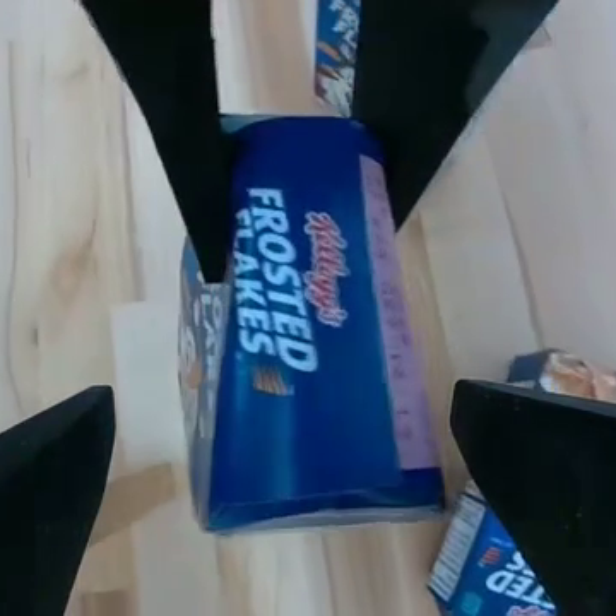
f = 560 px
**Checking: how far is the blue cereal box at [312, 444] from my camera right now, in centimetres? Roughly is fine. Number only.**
8

